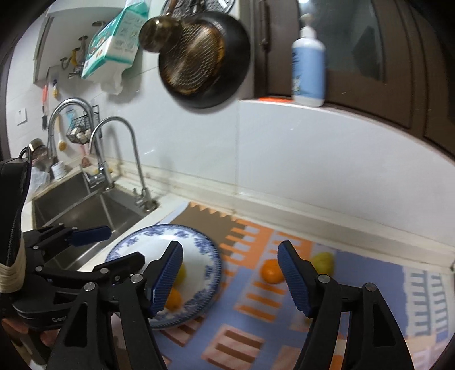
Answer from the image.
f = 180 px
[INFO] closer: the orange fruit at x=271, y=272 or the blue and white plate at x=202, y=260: orange fruit
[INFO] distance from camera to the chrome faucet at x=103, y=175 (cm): 51.7
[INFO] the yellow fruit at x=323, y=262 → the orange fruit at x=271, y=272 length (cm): 8.3
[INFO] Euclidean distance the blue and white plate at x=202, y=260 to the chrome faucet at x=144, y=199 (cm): 24.7
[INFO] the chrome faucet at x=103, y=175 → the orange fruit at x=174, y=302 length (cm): 54.7
